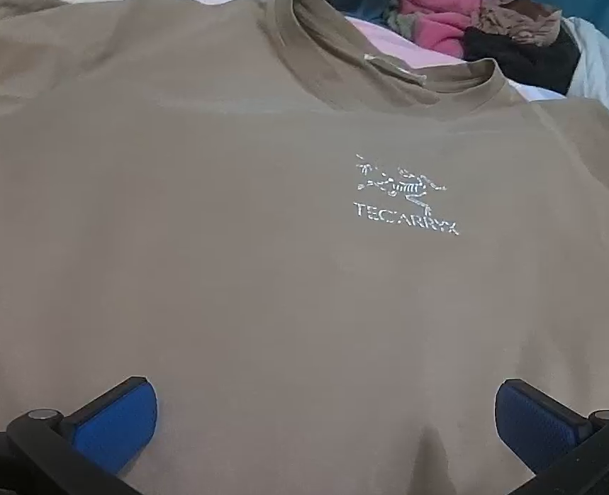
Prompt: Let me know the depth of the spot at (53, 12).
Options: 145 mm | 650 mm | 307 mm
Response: 307 mm

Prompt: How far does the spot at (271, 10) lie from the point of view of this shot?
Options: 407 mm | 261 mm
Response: 407 mm

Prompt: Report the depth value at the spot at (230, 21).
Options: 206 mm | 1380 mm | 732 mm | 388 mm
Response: 388 mm

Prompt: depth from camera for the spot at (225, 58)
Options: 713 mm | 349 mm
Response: 349 mm

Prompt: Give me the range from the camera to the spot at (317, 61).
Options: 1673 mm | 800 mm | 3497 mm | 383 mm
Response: 383 mm

